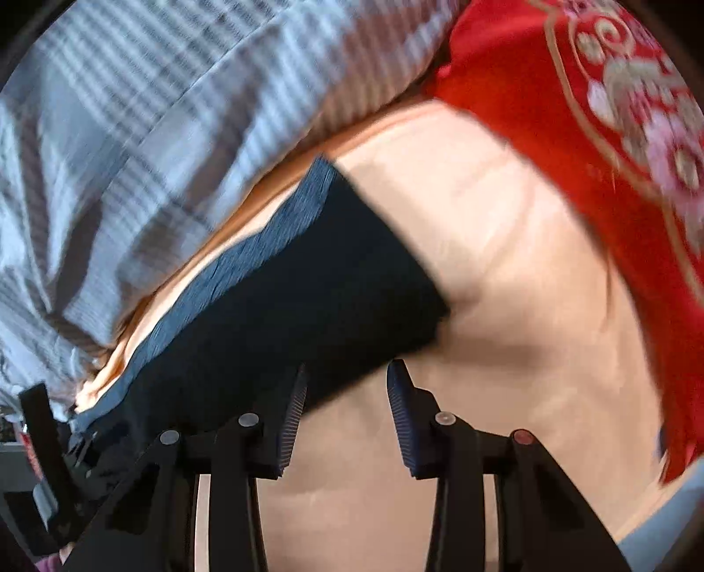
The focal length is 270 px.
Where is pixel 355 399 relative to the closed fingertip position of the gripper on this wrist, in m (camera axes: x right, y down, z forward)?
(0.002, 0.022, 0.012)

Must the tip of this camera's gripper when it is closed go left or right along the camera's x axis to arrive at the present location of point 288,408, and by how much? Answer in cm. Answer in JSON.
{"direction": "left", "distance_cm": 2.1}

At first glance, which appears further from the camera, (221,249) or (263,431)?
(221,249)

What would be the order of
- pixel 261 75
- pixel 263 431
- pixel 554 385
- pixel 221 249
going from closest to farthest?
pixel 263 431
pixel 554 385
pixel 261 75
pixel 221 249

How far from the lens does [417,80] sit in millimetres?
181

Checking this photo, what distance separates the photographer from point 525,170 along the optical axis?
0.470ft

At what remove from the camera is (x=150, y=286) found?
25.4 cm

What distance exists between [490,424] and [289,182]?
0.751 feet

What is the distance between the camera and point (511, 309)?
12.5 centimetres

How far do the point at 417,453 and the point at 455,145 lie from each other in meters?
0.191

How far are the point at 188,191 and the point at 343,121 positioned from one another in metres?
0.144

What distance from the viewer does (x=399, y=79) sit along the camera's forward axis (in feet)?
0.548

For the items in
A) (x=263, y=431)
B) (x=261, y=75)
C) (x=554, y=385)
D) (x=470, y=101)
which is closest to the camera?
(x=263, y=431)

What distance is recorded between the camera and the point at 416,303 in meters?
0.138

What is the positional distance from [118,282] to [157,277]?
0.056 m

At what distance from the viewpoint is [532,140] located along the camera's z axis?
0.139 m

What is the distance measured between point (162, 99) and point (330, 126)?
0.139 meters

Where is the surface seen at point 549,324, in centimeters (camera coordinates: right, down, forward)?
(10.6, 1.6, 11.5)

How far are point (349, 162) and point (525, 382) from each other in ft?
0.622

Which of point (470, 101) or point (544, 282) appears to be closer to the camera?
point (544, 282)

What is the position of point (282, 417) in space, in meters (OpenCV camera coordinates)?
(-0.021, 0.038, 0.076)

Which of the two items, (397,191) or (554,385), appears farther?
(397,191)

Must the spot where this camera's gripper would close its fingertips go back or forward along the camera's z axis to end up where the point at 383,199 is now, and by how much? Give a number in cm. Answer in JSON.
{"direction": "forward", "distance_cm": 4.4}

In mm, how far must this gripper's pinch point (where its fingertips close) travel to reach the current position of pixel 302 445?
66

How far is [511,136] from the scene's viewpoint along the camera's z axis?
0.150 m

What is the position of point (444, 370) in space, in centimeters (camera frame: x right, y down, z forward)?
(4.9, 3.9, 13.0)

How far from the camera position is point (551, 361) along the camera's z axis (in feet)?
0.353
